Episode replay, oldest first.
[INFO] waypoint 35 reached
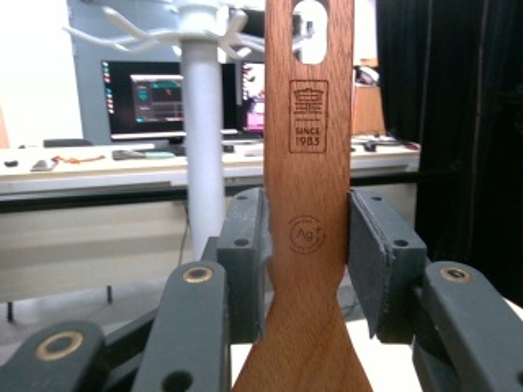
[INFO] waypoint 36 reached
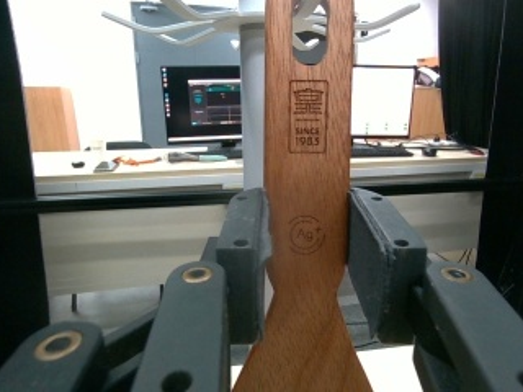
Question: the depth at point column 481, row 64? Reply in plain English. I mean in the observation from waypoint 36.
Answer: Roughly 1.93 metres.

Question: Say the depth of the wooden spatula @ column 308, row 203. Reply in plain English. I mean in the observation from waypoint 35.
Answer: Looks like 0.09 metres.

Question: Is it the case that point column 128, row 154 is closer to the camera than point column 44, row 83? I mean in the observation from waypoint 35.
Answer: Yes.

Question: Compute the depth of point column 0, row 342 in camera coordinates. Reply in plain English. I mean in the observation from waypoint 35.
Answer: Its depth is about 1.56 metres.

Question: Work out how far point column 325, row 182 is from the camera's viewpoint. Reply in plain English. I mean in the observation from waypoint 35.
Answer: 0.09 metres, roughly.

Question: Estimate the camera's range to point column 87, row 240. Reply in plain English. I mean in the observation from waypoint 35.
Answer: 1.43 metres, roughly.

